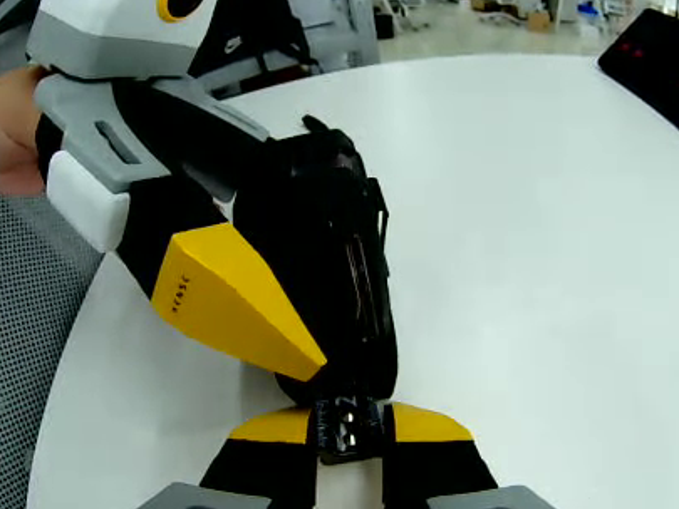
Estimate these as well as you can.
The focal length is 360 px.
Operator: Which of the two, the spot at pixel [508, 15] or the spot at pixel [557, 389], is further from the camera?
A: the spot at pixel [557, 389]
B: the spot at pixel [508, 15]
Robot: B
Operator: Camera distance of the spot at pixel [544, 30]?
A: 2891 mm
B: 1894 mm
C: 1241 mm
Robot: A
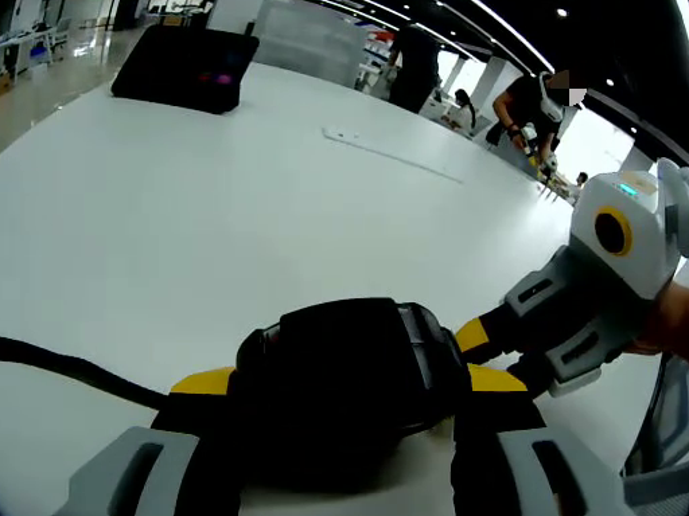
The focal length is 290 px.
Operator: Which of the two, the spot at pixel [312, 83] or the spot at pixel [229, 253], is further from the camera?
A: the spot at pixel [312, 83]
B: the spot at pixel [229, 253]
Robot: A
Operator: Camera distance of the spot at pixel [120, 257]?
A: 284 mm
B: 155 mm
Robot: B
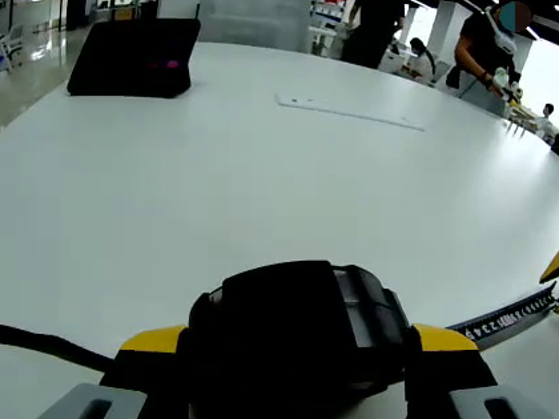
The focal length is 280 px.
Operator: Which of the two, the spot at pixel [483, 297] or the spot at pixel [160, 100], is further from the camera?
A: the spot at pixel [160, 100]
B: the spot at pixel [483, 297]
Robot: A
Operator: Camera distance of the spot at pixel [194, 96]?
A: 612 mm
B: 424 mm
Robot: B
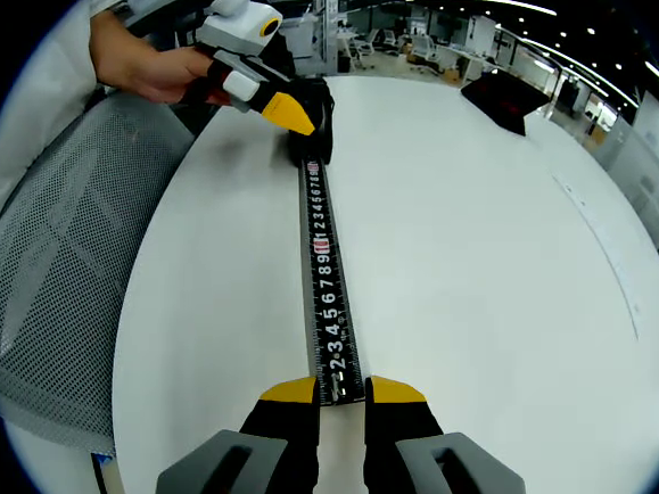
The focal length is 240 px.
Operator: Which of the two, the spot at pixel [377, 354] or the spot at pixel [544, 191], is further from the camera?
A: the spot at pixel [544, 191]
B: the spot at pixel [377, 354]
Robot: A
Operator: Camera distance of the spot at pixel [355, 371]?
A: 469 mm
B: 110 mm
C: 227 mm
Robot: B
